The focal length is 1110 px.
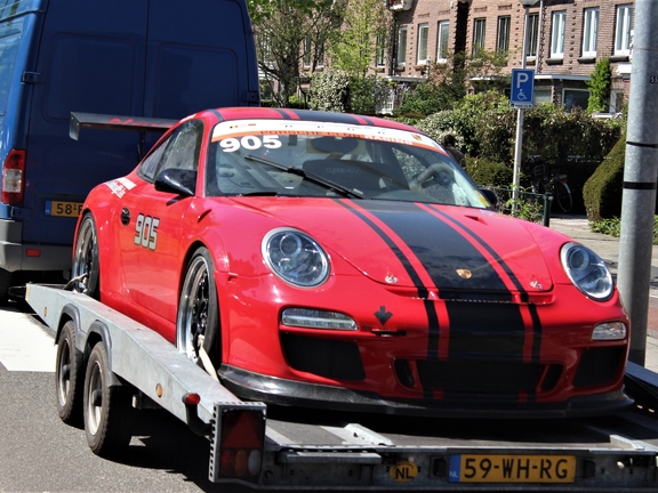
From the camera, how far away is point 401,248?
483 centimetres

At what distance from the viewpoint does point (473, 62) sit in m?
40.2

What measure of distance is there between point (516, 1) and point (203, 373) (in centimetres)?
3952

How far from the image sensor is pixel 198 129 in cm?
630

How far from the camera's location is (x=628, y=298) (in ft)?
23.5

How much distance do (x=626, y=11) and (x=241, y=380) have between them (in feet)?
119

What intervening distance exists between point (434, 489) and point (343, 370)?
1.97 feet

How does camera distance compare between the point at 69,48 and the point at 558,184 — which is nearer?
the point at 69,48

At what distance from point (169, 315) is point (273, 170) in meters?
0.93

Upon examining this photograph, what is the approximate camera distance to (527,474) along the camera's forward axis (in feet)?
14.2

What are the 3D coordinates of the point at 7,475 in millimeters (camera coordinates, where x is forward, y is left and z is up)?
(5234, 1518, -1082)

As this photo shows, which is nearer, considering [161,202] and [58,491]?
[58,491]

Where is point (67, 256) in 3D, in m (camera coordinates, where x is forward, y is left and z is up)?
(9.41, 2.22, -0.08)

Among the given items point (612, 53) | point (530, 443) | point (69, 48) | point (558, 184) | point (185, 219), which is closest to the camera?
point (530, 443)

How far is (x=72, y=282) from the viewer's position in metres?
7.40

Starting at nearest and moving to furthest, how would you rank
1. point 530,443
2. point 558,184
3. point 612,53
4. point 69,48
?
point 530,443 → point 69,48 → point 558,184 → point 612,53

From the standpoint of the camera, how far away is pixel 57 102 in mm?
9313

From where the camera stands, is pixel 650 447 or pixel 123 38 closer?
pixel 650 447

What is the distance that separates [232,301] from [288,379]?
44 cm

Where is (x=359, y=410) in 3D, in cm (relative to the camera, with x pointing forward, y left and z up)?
(443, -12, -65)

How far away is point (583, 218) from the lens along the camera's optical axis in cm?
2247

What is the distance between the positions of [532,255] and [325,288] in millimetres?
1060

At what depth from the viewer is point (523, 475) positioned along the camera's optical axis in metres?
4.32
